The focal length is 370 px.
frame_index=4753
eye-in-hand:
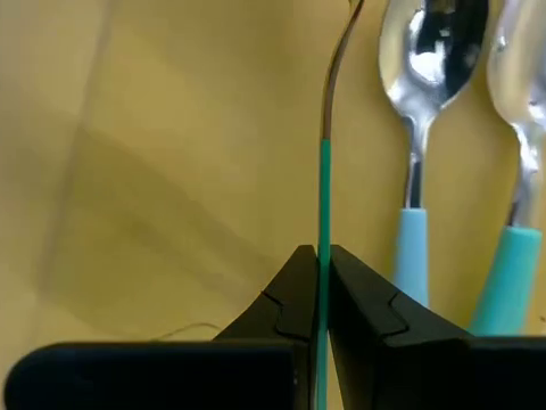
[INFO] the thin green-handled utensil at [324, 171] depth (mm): 118
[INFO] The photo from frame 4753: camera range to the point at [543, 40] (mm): 98
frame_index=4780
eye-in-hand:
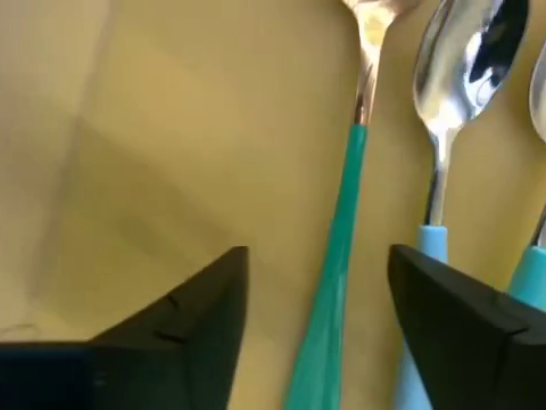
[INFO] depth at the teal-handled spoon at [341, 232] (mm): 114
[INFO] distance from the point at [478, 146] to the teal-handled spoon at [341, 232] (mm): 49
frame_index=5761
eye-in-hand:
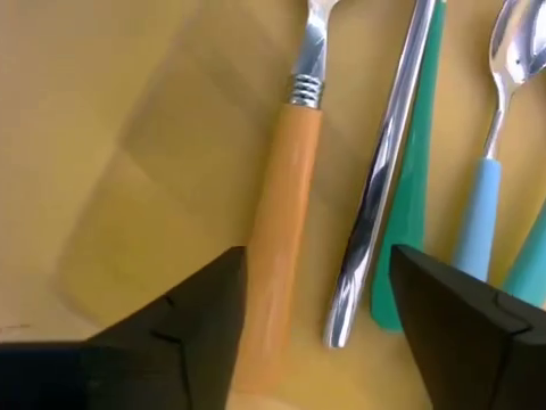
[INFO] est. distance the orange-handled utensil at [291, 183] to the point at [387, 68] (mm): 52
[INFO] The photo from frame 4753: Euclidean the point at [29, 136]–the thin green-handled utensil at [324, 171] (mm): 95
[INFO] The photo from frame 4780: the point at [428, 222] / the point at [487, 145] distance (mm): 29
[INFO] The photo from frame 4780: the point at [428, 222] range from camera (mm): 111
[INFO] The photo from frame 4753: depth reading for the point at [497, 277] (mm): 112
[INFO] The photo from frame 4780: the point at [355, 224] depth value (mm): 115
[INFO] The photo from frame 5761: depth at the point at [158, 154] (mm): 122
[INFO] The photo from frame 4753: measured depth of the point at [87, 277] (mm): 129
